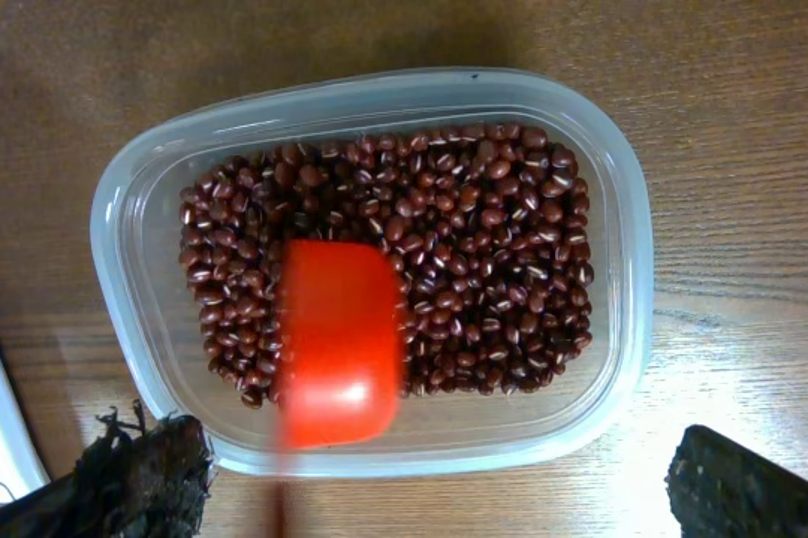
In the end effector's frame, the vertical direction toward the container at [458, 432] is down.
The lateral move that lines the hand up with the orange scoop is 0.033 meters left.
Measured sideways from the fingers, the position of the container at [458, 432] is 0.004 meters right.
